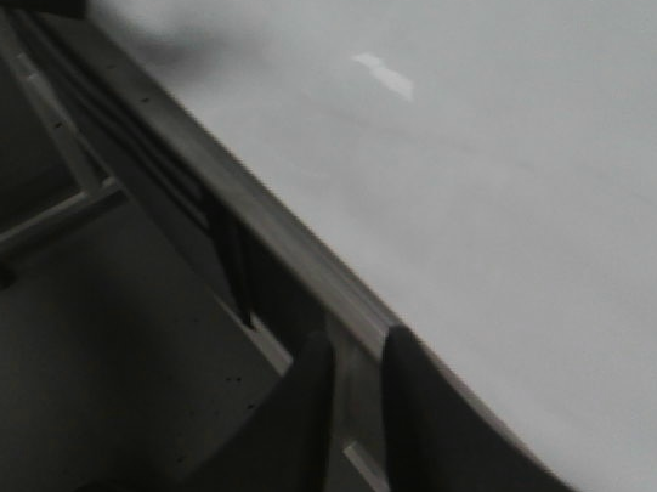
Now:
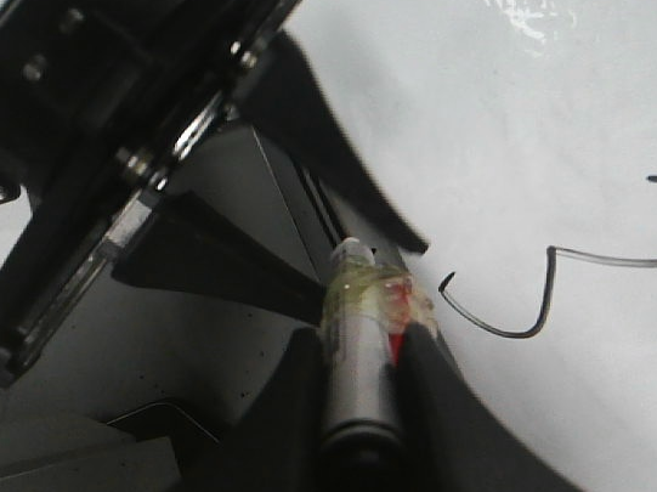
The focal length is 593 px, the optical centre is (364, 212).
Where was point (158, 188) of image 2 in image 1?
moved
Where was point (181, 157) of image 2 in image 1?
moved
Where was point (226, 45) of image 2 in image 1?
moved
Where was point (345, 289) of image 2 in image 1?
moved
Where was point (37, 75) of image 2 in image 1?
moved
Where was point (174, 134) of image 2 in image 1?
moved
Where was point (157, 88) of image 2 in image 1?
moved
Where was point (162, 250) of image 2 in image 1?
moved
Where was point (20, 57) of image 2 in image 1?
moved
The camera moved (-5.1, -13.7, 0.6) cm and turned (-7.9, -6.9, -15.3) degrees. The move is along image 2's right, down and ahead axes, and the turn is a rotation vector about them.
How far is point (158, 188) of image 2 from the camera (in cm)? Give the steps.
In image 1: it moved, so can't triangulate
Depth by eye ≈ 15.9 cm
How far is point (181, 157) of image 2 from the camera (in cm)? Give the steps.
In image 1: it moved, so can't triangulate
Depth by eye ≈ 16.1 cm
